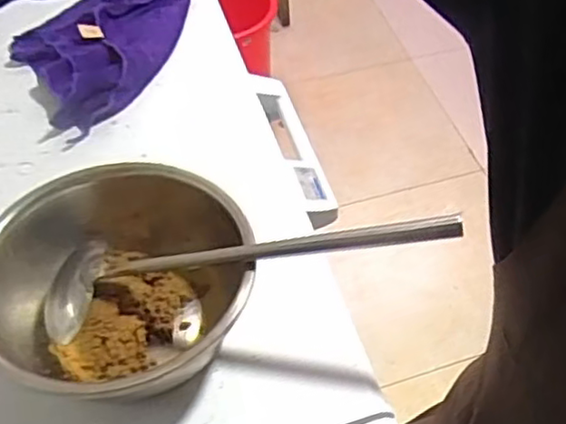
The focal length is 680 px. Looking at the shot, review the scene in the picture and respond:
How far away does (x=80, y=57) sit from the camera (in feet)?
3.683

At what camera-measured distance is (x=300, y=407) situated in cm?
75.0

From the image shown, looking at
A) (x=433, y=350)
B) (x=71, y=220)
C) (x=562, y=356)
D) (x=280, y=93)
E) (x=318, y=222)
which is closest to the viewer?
(x=562, y=356)

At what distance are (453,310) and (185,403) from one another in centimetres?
118.3

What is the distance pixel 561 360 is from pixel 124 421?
22.47 inches

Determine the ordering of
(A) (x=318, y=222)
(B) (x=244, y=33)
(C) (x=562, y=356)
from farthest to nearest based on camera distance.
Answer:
(B) (x=244, y=33), (A) (x=318, y=222), (C) (x=562, y=356)

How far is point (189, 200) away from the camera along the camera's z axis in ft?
3.127

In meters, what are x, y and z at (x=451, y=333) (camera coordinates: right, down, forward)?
(0.447, 0.325, 1.760)

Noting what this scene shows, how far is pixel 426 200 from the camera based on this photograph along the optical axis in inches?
82.18

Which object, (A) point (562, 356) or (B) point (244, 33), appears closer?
(A) point (562, 356)

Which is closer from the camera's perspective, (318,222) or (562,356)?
(562,356)

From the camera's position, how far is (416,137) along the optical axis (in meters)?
2.234

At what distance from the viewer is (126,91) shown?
3.634 feet

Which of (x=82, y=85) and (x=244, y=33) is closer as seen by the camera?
(x=82, y=85)

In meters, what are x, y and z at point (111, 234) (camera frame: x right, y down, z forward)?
(-0.219, 0.030, 0.912)

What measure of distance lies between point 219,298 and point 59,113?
39.7cm

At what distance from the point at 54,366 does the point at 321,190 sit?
0.421 meters

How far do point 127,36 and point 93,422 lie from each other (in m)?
0.642

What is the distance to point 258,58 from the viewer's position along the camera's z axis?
2.251 m

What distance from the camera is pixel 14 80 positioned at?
1.132 m

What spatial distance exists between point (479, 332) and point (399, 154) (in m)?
0.679

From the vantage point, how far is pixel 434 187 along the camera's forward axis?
2.091m

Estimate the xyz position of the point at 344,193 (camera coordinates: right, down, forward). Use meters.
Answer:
(0.188, -0.057, 2.075)
